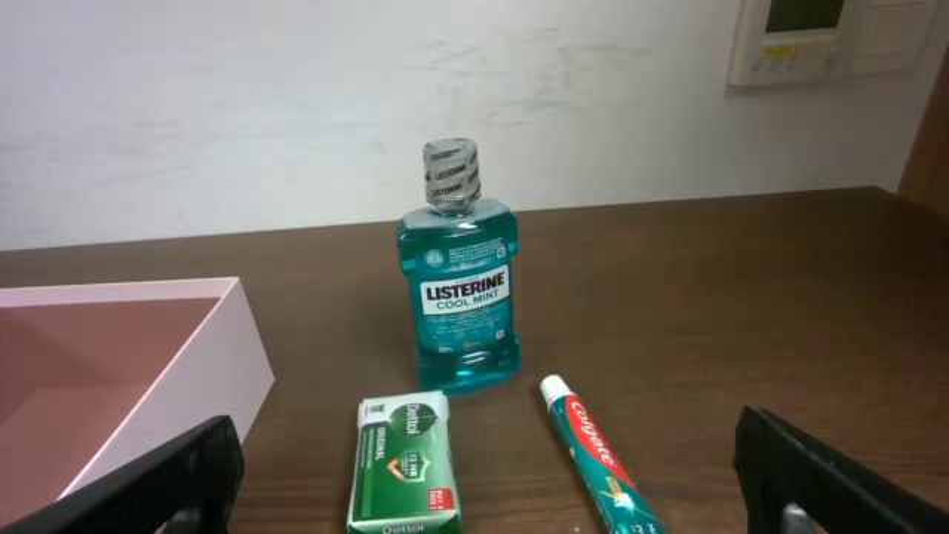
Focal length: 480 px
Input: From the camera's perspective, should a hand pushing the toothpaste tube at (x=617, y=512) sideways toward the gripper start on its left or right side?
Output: right
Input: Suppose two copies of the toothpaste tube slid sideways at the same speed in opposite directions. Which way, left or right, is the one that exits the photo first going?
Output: right
